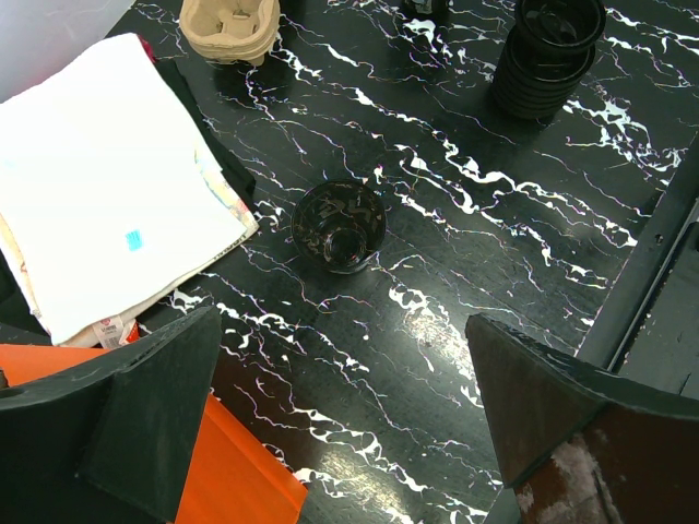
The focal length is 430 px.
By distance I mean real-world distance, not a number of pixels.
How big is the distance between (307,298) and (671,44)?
0.54m

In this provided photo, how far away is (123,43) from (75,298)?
0.941 ft

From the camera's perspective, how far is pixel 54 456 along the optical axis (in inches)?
2.56

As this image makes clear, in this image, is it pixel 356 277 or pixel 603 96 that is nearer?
pixel 356 277

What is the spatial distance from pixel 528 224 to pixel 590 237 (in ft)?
0.23

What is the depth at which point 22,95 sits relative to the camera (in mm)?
467

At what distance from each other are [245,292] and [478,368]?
376 millimetres

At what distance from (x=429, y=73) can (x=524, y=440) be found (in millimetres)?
511

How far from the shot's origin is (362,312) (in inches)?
18.43

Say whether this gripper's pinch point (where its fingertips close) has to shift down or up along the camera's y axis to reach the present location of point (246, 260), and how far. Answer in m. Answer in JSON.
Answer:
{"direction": "up", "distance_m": 0.026}

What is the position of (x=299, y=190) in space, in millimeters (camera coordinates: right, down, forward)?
(-60, -89, 501)

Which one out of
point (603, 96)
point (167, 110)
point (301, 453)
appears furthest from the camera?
point (603, 96)

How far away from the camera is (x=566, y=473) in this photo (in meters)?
0.08

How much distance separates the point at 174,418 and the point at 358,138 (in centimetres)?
45.0

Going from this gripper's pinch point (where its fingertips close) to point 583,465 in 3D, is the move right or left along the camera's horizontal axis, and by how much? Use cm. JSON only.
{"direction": "right", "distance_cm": 4.5}

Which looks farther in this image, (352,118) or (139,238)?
(352,118)

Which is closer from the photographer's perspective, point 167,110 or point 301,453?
point 301,453

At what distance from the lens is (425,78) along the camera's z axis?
0.53m

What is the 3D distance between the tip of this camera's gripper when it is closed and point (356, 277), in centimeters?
32.7

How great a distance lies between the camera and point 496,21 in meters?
0.54

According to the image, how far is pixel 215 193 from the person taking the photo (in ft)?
1.51

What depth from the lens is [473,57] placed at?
527mm

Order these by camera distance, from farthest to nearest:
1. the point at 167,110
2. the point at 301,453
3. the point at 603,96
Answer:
the point at 603,96, the point at 167,110, the point at 301,453

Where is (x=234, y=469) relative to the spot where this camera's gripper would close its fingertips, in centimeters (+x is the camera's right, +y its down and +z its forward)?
(-9.5, 15.1, 20.3)

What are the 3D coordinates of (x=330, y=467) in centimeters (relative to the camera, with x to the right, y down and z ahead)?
(-2.1, 20.8, 43.6)

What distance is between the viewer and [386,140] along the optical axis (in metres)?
0.51

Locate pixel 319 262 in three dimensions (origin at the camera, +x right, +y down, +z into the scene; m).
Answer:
(-0.036, -0.004, 0.482)
